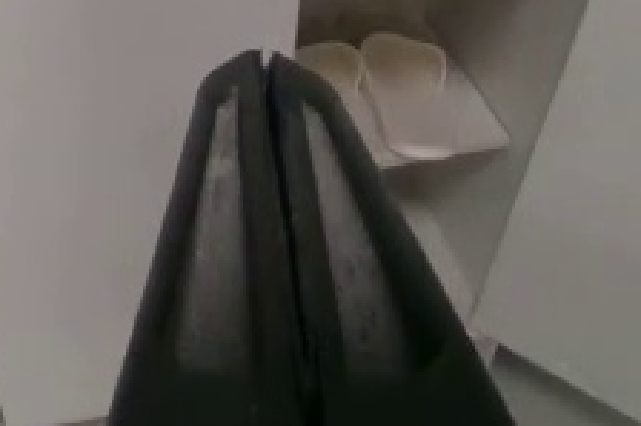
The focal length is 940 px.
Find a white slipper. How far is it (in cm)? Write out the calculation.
Pixel: (404, 61)
Endpoints: (372, 99), (443, 92)
Span in pixels = √((443 - 372)² + (99 - 92)²) = 71 px
Actual span ≈ 7.7 cm
Depth = focal length · actual span / span in pixels = 940 · 7.7 / 71 = 101.9 cm
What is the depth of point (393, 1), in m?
1.056
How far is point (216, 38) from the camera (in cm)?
65.5
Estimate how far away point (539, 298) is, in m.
0.962
